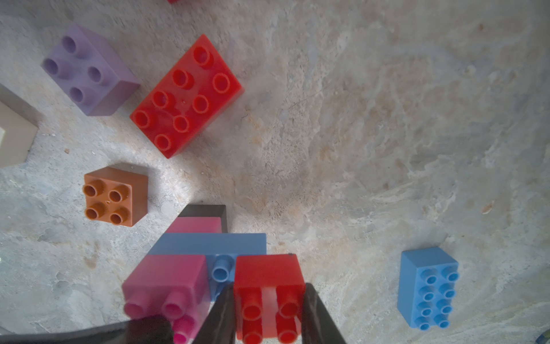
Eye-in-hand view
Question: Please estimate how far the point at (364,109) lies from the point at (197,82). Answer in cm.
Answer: 11.0

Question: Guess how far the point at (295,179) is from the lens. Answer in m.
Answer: 0.149

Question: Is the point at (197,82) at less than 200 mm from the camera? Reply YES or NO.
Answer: YES

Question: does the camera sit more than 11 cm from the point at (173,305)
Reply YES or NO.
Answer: NO

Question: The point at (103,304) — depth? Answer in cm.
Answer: 18.7

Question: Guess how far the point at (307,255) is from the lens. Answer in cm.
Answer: 17.1

